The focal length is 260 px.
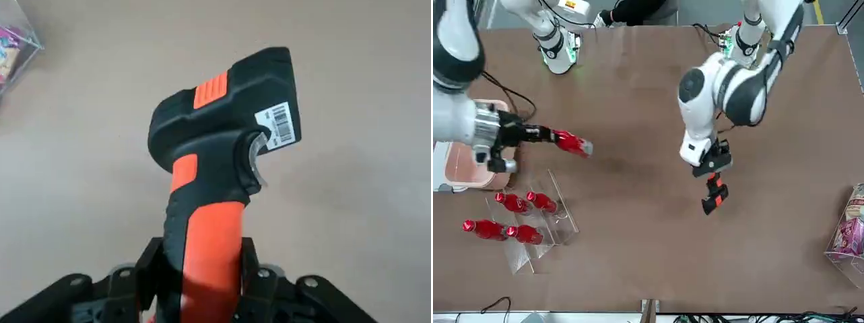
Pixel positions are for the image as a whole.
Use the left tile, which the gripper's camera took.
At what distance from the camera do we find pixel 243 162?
13.5cm

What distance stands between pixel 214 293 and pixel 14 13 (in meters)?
0.76

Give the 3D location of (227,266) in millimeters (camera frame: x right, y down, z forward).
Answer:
(5, 47, 120)

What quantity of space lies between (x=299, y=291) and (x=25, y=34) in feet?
2.32

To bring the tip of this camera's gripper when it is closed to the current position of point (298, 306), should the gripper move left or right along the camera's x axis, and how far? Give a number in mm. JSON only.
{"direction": "right", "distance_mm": 38}

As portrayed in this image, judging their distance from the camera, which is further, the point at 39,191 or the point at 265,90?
the point at 39,191

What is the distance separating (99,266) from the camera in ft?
1.58

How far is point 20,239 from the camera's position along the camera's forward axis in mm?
557

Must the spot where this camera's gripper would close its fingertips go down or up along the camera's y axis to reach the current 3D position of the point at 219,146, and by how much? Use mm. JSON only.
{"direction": "up", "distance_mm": 61}

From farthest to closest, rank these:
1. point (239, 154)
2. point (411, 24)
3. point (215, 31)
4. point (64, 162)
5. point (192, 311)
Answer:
point (64, 162) → point (215, 31) → point (411, 24) → point (239, 154) → point (192, 311)

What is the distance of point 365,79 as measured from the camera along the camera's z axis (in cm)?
35.3

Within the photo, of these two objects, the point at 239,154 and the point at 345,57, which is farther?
the point at 345,57

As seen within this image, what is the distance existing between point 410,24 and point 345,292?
36.3 centimetres

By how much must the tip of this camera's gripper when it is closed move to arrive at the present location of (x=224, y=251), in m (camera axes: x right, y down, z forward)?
(0.012, -0.011, -0.034)

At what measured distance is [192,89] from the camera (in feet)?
0.50

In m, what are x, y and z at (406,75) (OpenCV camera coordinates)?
(0.248, -0.117, 0.337)

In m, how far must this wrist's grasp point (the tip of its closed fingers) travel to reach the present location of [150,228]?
0.32

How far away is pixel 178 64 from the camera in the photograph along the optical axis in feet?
1.48

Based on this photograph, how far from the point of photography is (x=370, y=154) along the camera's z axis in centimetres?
34.5

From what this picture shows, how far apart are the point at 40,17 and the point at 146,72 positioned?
32.6cm

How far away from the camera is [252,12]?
0.41 m

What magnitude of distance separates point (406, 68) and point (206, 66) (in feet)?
0.93

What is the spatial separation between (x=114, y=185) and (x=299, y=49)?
1.271ft

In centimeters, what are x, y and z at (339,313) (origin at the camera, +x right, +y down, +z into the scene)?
(3.9, 4.8, 8.3)

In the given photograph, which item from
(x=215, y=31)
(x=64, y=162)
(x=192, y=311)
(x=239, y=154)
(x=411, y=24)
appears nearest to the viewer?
(x=192, y=311)

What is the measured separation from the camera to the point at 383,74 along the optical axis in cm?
34.6

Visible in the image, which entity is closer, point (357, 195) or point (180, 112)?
point (180, 112)
